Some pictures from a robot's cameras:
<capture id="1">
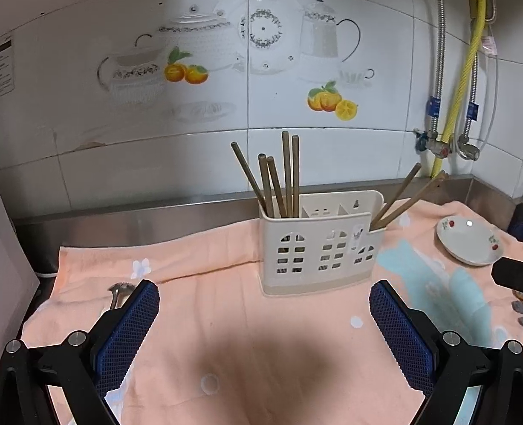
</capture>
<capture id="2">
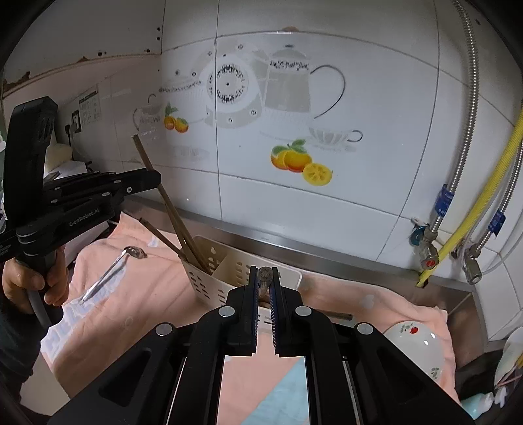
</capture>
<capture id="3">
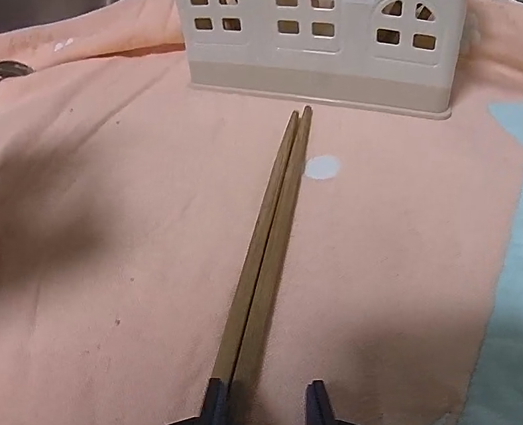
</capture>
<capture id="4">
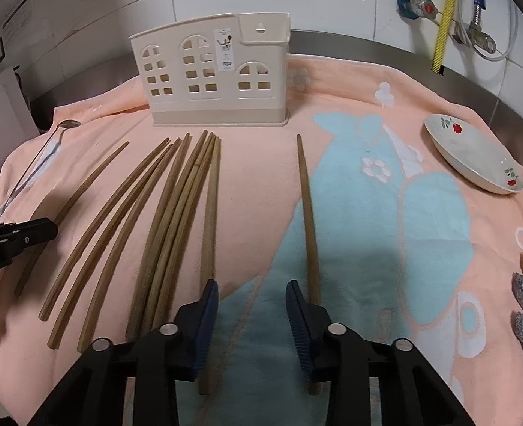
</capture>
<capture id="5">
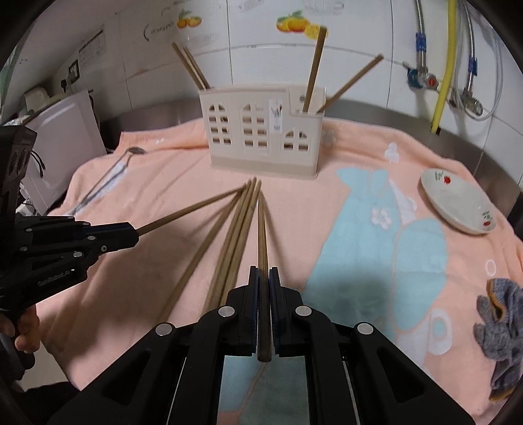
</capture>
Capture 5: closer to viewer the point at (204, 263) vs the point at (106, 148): the point at (204, 263)
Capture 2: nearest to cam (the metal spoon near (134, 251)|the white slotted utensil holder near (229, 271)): the white slotted utensil holder
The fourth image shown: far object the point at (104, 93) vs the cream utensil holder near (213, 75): the point at (104, 93)
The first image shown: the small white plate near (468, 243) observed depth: 475 millimeters
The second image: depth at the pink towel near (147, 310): 353 millimeters
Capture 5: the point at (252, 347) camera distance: 66 millimeters
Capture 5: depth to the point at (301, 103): 279 millimeters
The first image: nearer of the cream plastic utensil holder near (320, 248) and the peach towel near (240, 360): the peach towel
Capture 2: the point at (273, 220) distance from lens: 381 millimeters
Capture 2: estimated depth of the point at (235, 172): 348 millimeters
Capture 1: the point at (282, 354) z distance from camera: 302 millimeters
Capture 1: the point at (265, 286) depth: 390 millimeters
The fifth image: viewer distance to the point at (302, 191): 289 millimeters
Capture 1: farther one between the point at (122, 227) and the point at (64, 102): the point at (122, 227)
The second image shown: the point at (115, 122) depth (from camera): 371 millimeters
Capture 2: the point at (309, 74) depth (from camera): 211 millimeters
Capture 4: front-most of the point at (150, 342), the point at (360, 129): the point at (150, 342)
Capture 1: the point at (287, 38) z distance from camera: 341 millimeters
